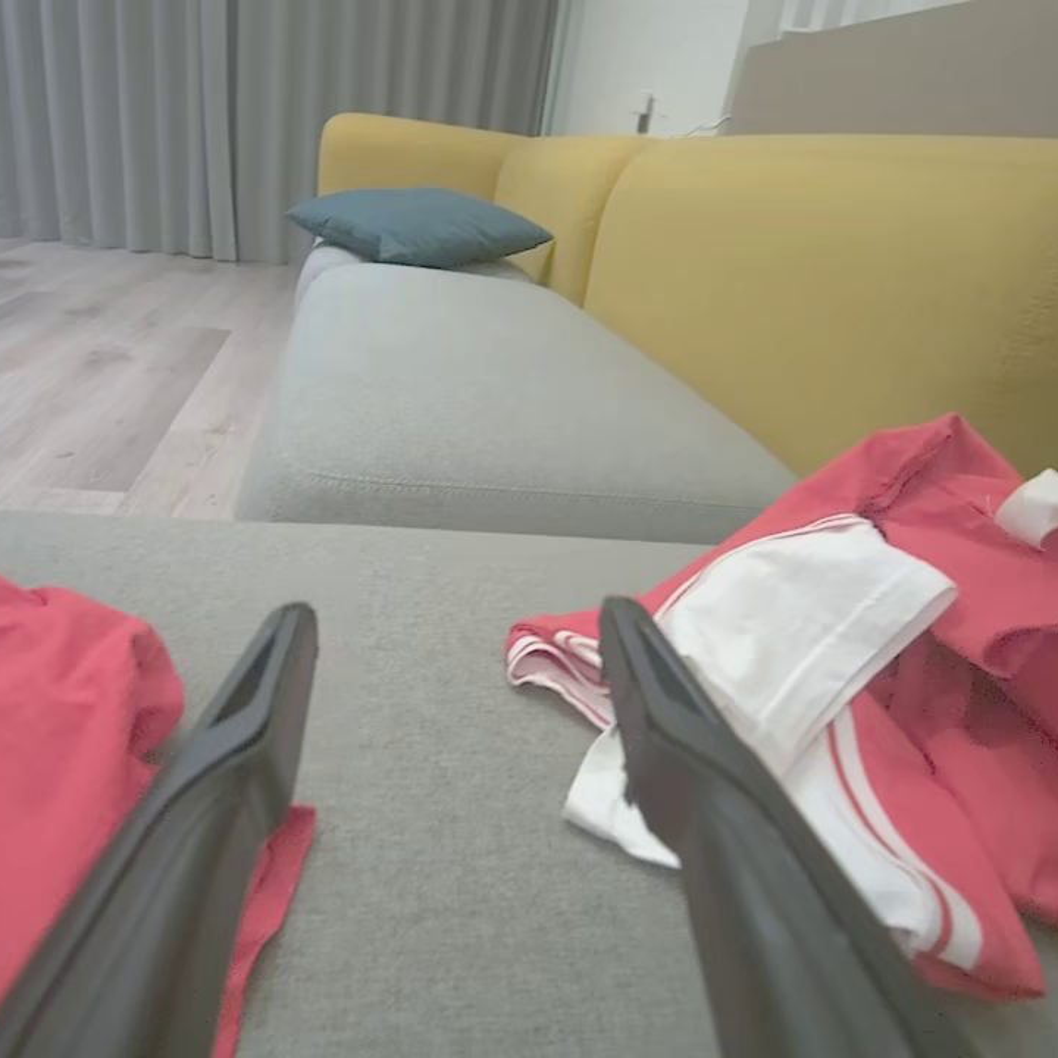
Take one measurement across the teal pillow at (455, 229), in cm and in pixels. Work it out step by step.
Actual span ≈ 65.2 cm
Opposite edges: (288, 214), (551, 239)
Span in the image = √((551 - 288)² + (239 - 214)²) = 264 px
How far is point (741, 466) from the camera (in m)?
0.717
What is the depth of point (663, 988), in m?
0.207
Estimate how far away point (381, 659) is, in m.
0.320
